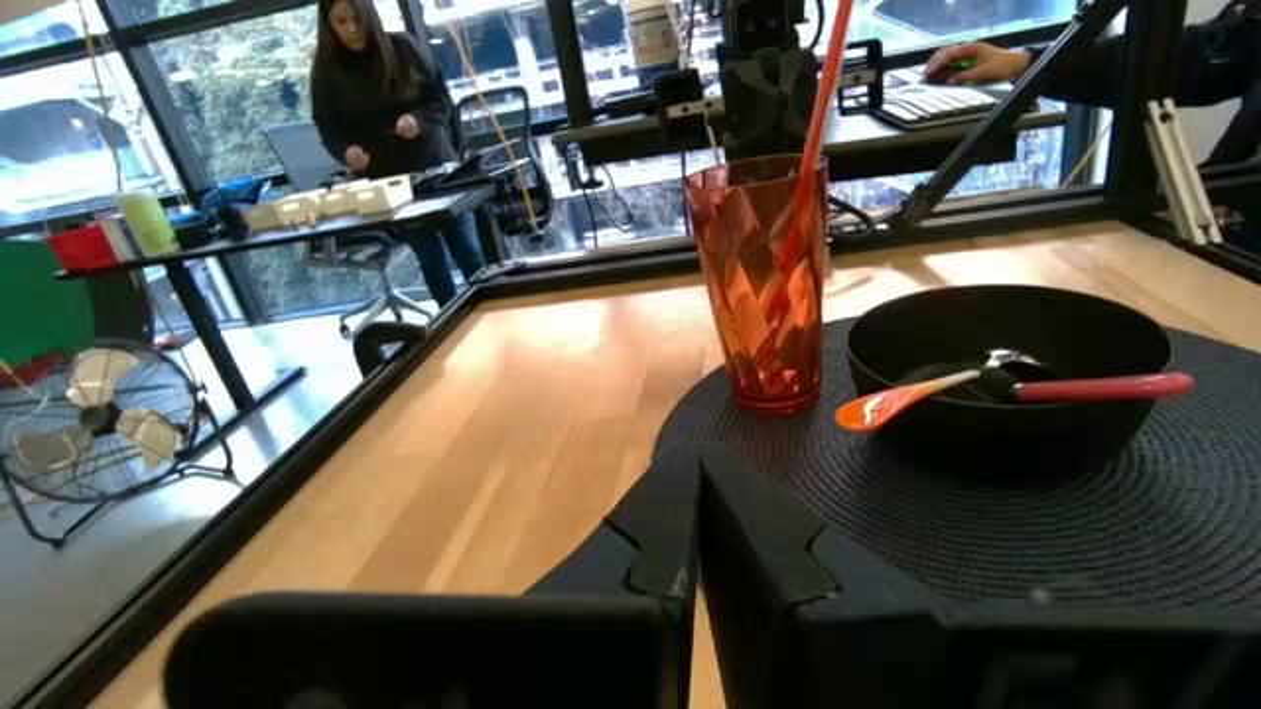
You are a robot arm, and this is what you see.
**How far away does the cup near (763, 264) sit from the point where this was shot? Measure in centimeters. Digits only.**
40.6

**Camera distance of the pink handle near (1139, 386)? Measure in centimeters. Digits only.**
26.7

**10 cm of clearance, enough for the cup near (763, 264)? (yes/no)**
yes

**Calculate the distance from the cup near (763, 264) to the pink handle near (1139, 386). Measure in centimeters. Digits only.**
20.5

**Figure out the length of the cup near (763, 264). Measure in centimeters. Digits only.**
18.0

